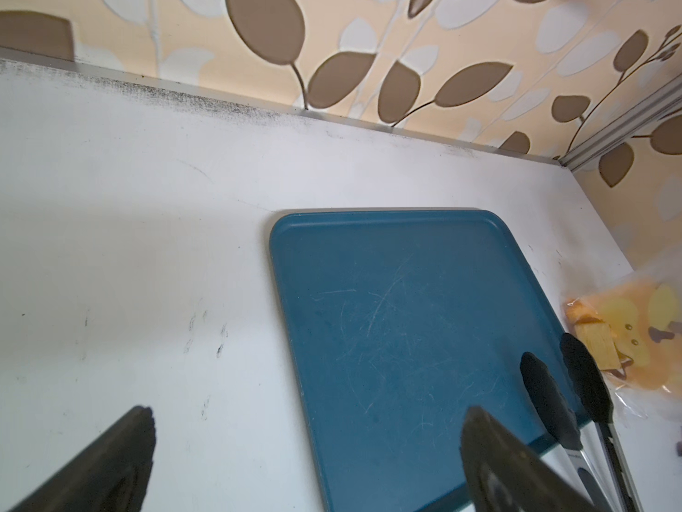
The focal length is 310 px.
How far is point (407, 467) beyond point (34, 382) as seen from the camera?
Approx. 9.3 centimetres.
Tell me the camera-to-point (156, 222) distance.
Approx. 25.5 centimetres.
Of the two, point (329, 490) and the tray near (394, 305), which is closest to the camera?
Point (329, 490).
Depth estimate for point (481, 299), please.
Approx. 40.4 centimetres.
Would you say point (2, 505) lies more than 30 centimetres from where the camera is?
No.
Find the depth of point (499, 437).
Approx. 8.5 centimetres.
